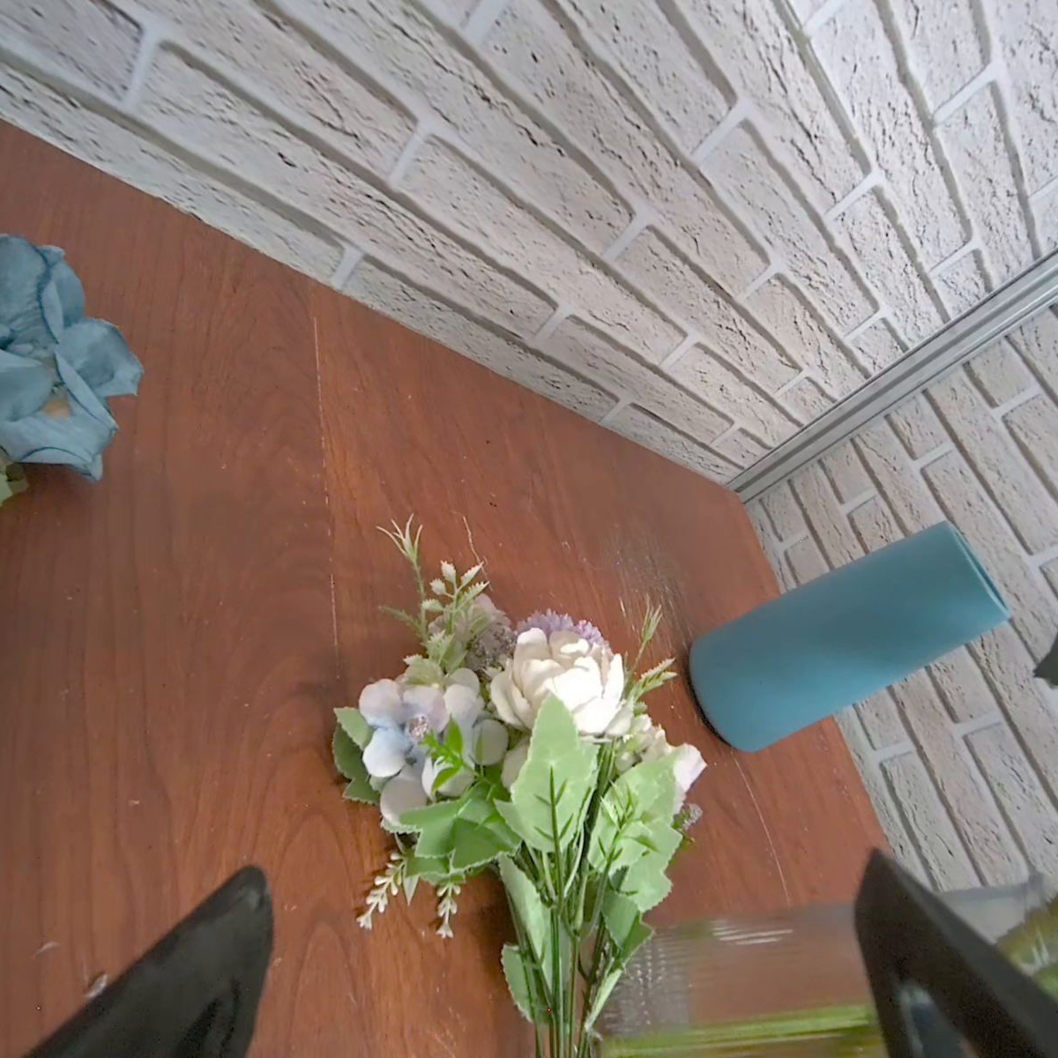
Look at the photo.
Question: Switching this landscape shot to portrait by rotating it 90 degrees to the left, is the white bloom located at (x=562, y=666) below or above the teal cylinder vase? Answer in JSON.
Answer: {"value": "below"}

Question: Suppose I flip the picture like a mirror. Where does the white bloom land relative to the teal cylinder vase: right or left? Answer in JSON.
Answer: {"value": "right"}

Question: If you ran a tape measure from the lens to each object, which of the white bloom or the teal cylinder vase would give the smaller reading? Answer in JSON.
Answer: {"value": "the white bloom"}

